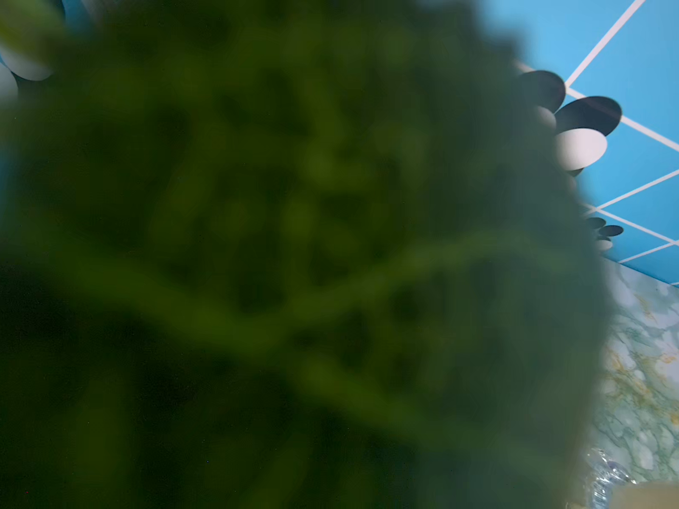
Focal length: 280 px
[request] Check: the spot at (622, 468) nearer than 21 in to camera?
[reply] Yep.
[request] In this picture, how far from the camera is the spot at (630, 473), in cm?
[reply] 31.7 cm.
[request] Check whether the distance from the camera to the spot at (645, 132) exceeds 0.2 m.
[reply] Yep.
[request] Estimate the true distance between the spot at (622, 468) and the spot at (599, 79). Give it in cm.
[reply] 38.4 cm.
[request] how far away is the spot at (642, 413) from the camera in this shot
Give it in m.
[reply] 0.341 m.
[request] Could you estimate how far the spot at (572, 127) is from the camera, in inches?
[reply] 10.6 in.
